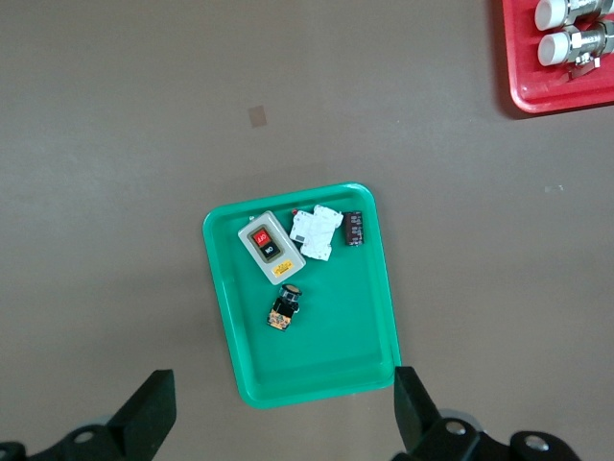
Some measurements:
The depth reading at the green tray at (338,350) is 24.1 in.
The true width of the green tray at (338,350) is 10.4 in.
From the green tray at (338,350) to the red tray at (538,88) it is 20.2 in.
